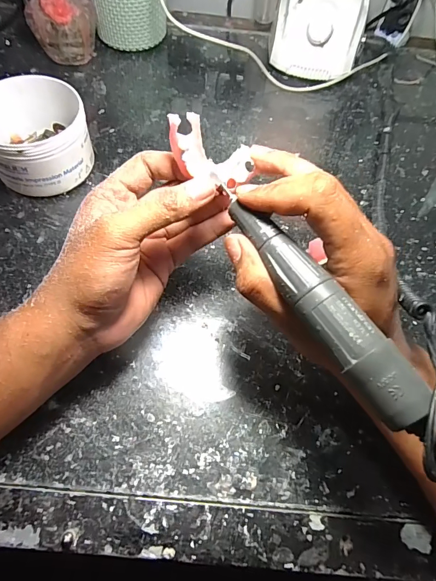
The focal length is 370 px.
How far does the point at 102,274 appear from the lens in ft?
0.673

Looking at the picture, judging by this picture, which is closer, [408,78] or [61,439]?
[61,439]

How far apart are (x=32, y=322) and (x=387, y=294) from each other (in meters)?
0.196

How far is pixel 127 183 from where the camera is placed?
9.67 inches

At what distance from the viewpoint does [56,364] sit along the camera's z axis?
21.5 centimetres

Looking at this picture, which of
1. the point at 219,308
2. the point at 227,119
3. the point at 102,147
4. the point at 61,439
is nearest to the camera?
the point at 61,439

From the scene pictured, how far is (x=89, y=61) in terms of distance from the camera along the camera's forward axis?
44.2cm

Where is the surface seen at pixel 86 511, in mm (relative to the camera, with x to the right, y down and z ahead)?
(-83, 140, 231)

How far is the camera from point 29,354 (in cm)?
20.4

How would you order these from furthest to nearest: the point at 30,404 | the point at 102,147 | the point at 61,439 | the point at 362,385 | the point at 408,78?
the point at 408,78 > the point at 102,147 > the point at 61,439 > the point at 30,404 > the point at 362,385

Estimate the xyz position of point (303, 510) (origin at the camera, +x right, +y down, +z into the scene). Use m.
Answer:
(0.056, 0.143, 0.242)

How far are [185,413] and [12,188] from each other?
10.08 inches

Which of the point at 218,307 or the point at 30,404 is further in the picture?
the point at 218,307

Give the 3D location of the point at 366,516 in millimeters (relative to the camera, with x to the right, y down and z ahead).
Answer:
(97, 148, 244)

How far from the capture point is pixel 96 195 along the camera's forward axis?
23.6 cm

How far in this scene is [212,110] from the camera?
423 mm

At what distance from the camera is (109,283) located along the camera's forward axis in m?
0.207

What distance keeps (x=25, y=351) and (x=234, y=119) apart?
337mm

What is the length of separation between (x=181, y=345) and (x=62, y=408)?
0.095 metres

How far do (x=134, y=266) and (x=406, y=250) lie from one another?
26.1 centimetres

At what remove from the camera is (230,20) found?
0.519m

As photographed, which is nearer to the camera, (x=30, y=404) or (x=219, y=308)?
(x=30, y=404)

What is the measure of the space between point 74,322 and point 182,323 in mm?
100
